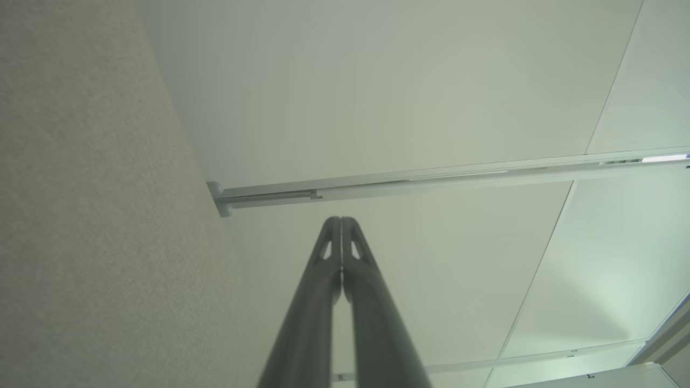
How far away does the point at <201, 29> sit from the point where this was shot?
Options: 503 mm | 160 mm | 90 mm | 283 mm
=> 503 mm
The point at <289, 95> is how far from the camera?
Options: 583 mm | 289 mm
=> 583 mm
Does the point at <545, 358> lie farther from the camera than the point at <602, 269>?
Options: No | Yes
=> Yes
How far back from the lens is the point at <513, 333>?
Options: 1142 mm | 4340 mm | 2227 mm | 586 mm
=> 1142 mm
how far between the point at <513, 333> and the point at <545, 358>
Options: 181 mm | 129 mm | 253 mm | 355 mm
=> 355 mm
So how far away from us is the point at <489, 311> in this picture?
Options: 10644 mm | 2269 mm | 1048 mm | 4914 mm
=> 1048 mm
